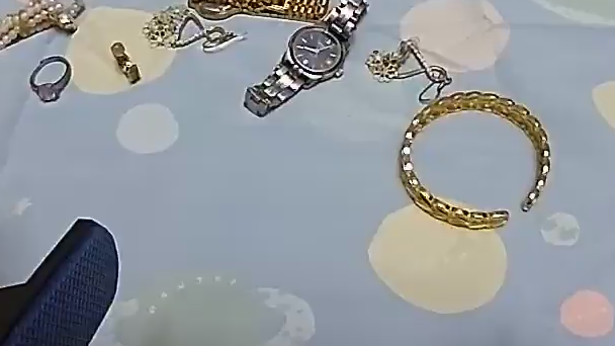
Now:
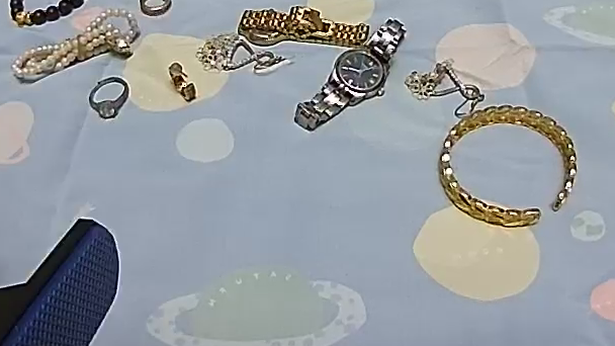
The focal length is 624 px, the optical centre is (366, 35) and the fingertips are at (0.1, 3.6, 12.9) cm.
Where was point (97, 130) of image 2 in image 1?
[37, 115]
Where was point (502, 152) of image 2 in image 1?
[469, 145]
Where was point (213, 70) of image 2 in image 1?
[160, 48]
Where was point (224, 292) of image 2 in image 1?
[165, 298]
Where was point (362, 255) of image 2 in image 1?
[311, 260]
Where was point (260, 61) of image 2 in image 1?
[210, 37]
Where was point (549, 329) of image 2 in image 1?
[514, 345]
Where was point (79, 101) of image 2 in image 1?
[20, 83]
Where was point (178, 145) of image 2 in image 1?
[119, 132]
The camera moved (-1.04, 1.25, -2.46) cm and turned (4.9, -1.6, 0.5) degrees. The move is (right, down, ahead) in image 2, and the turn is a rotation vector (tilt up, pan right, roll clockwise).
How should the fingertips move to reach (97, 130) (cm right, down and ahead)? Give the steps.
In image 1: (37, 115)
Lens distortion: too large to triangulate
Estimated depth ≈ 25.7 cm
Right of the camera ≈ -11.9 cm
Down from the camera ≈ 4.2 cm
From the fingertips = (right, down, depth) - fingertips = (-11.9, 4.2, 25.7) - (0.1, 3.6, 12.9) = (-12.0, 0.6, 12.8) cm
Would closing now pinch that exact spot? no
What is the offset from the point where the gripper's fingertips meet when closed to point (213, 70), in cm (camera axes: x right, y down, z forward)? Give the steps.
In image 1: (160, 48)
Lens distortion: too large to triangulate
Estimated depth ≈ 28.8 cm
Right of the camera ≈ -7.2 cm
Down from the camera ≈ 1.7 cm
From the fingertips = (right, down, depth) - fingertips = (-7.2, 1.7, 28.8) - (0.1, 3.6, 12.9) = (-7.3, -1.9, 15.9) cm
Would closing now pinch that exact spot? no
